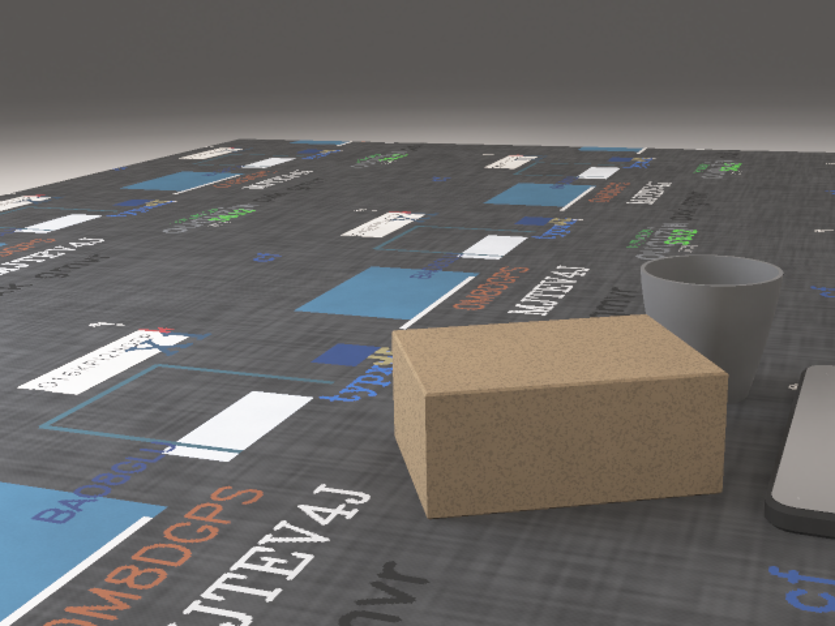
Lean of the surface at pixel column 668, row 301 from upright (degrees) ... 8°
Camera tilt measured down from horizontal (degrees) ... 15°
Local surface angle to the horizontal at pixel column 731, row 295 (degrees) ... 84°
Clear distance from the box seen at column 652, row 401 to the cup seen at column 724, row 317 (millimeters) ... 16 millimeters
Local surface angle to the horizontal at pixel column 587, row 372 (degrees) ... 0°
